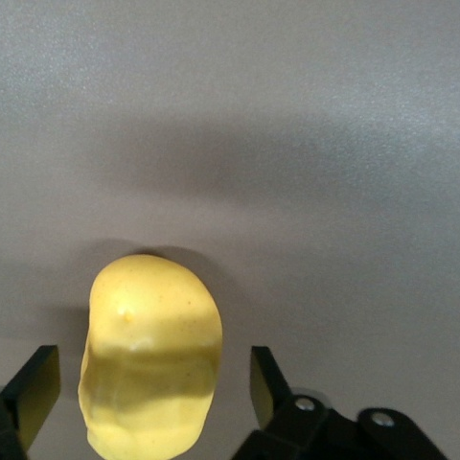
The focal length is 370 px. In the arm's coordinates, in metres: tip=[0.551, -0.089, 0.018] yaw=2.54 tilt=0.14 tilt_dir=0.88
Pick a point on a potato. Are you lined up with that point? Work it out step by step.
Potato: at (150, 355)
Spot straight below the gripper: (155, 374)
Gap right in the image ≈ 0.002 m
Gap up in the image ≈ 0.028 m
Image right, in the arm's axes = (cos(yaw), sin(yaw)) = (cos(2.54), sin(2.54)) = (-0.824, 0.566)
Image up, in the arm's axes = (-sin(yaw), cos(yaw)) = (-0.566, -0.824)
Move = gap right × image right + gap up × image up = 0.002 × (-0.824, 0.566) + 0.028 × (-0.566, -0.824) = (-0.017, -0.022) m
Goal = tip + move = (0.551, -0.089) + (-0.017, -0.022) = (0.534, -0.111) m
Distance to move = √((-0.017)² + (-0.022)²) = 0.028 m
Lined up (within 0.02 m)? 0.028 ≥ 0.02, so no
